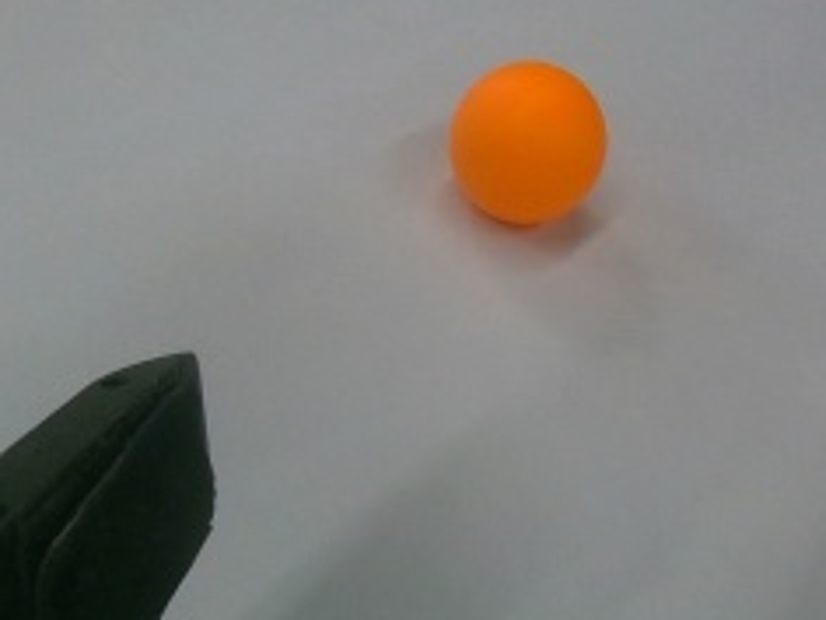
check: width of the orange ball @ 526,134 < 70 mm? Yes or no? yes
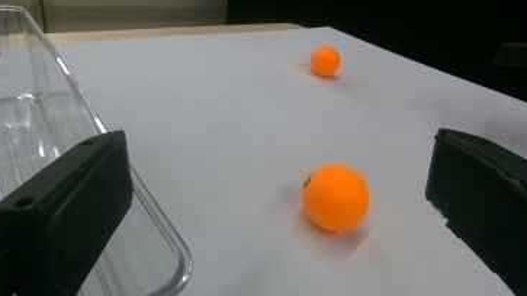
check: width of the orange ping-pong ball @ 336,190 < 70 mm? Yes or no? yes
